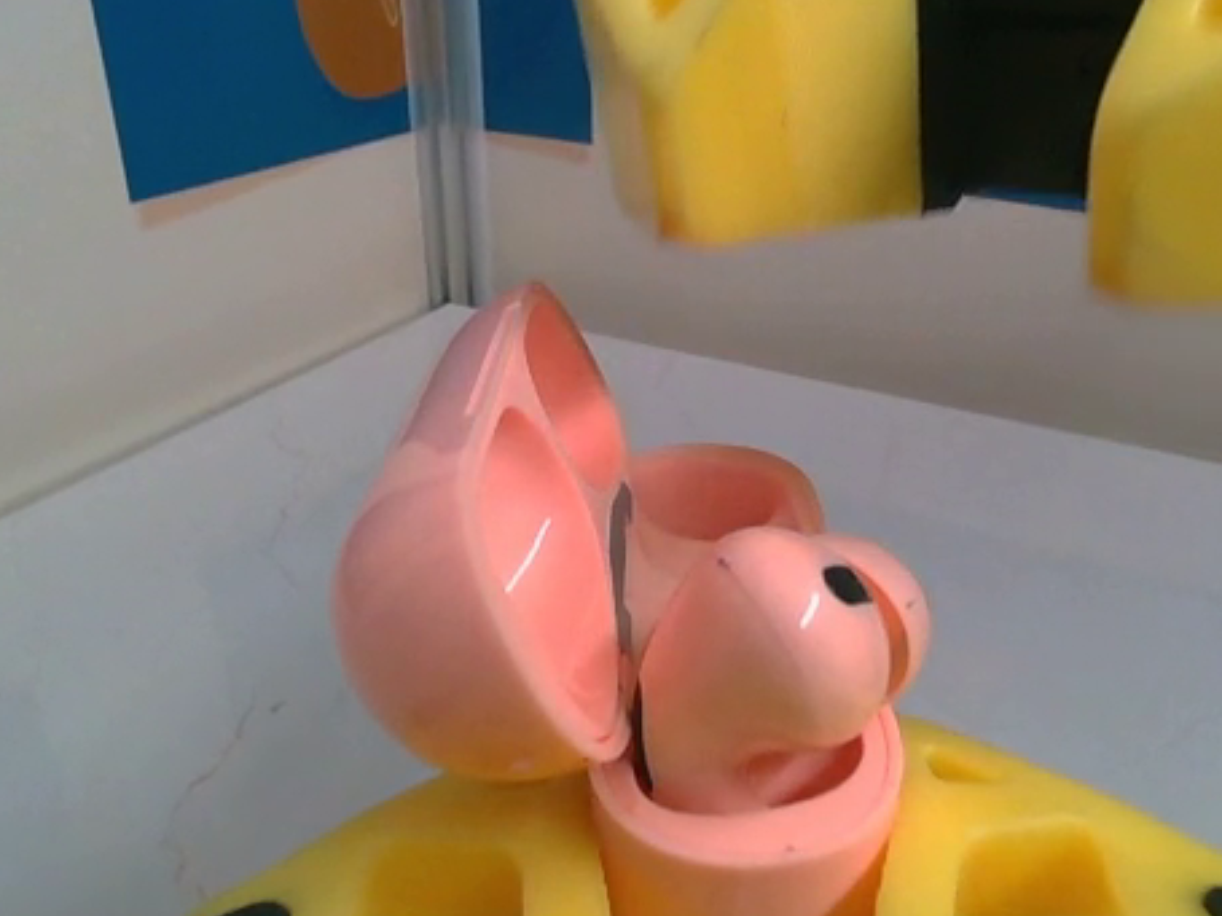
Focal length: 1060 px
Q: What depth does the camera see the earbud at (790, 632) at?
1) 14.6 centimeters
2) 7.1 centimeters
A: 2)
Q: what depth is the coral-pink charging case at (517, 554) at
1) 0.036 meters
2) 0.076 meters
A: 2)
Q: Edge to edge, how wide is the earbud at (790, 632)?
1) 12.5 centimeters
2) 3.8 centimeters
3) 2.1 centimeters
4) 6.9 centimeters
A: 3)
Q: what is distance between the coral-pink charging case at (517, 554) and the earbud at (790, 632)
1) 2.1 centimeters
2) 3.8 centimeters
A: 1)
